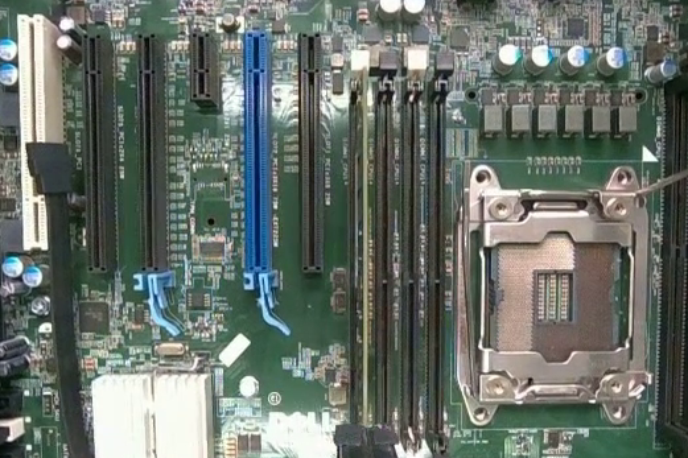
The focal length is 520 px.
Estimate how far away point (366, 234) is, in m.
0.202
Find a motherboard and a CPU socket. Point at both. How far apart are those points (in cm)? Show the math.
Motherboard: at (328, 145), depth ≈ 20.4 cm
CPU socket: at (551, 263), depth ≈ 20.4 cm
Difference in the image plane ≈ 9.9 cm
Depth difference = 20.4 - 20.4 = 0.0 cm
Total distance = √(difference in the image plane² + depth difference²) = √(9.9² + 0.0²) = 9.9 cm
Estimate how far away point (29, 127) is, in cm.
18.9
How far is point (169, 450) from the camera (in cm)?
19.9
